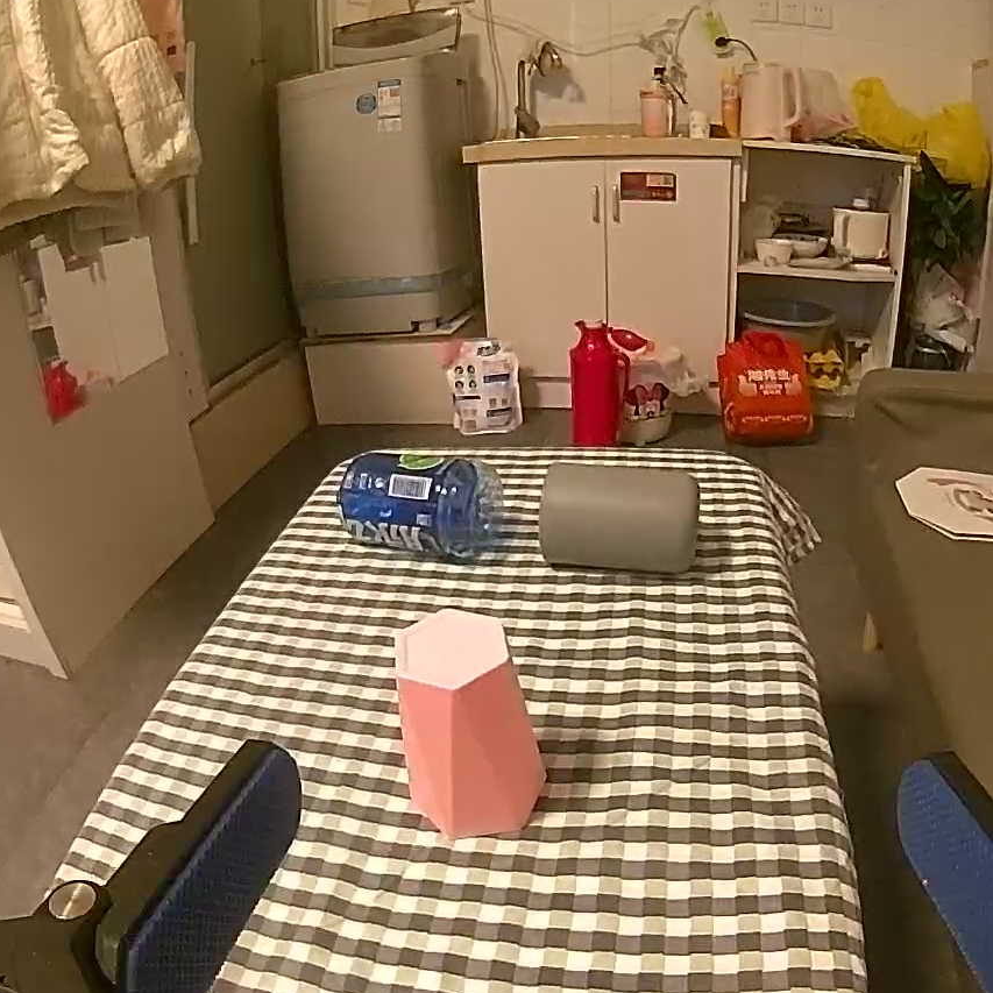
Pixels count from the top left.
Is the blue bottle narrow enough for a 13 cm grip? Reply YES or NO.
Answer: YES
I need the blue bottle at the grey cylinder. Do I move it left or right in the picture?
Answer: right
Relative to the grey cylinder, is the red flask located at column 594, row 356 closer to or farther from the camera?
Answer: farther
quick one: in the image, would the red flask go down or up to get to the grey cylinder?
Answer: down
